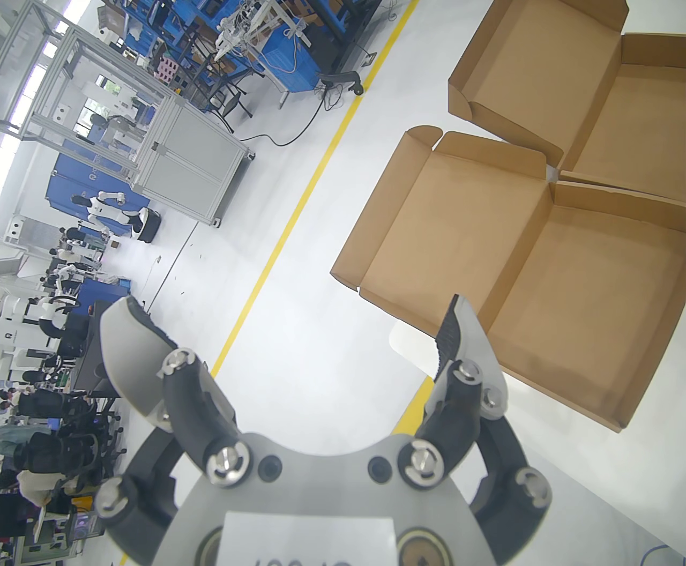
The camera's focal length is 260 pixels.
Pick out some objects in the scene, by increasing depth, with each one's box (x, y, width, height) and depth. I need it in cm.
open brown cardboard box: [331, 126, 355, 305], 38.8 cm
blue plastic bin: [259, 24, 61, 68], 196.9 cm
blue cabinet: [72, 279, 57, 37], 309.5 cm
white humanoid robot: [71, 191, 90, 52], 395.7 cm

